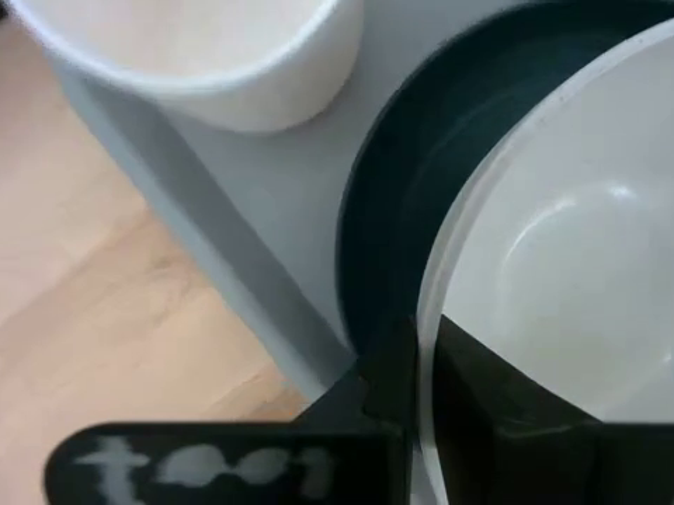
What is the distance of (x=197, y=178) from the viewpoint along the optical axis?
0.192 m

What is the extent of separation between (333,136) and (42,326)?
150 mm

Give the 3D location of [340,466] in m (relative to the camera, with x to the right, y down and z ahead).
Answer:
(0.000, 0.017, 0.035)

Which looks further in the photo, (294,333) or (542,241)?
(294,333)

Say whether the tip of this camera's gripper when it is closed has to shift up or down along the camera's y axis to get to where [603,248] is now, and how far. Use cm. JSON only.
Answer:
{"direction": "up", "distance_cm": 2.1}

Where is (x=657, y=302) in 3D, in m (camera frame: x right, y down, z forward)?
(0.091, 0.014, 0.119)

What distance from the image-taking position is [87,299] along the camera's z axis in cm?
20.5

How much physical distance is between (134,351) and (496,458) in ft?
0.615

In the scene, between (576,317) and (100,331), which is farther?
(100,331)

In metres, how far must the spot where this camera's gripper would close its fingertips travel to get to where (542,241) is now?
0.043

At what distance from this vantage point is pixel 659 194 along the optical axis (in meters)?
0.112

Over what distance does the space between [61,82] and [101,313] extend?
94 mm

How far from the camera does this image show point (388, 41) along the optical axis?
0.612 ft

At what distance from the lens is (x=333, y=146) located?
0.193m

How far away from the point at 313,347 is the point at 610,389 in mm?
111

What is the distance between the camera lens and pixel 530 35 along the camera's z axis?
6.15 inches

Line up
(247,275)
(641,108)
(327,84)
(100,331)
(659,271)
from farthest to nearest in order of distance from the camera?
(100,331) > (247,275) > (327,84) > (659,271) > (641,108)

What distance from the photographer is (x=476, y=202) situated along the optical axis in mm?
80

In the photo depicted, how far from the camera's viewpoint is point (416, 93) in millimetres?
157

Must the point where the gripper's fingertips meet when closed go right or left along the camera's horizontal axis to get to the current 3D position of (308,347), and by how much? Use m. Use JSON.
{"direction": "left", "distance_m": 0.032}

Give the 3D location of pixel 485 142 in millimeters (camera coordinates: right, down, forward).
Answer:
(57, -43, 171)

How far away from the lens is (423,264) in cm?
17.8

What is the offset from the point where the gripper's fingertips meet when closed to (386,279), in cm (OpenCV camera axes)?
(-0.2, -1.0, 6.5)

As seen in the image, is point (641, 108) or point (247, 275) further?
point (247, 275)

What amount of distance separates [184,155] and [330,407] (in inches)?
6.15

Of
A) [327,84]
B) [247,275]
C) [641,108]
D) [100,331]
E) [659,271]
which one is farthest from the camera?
[100,331]

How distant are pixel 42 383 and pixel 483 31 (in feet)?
0.760
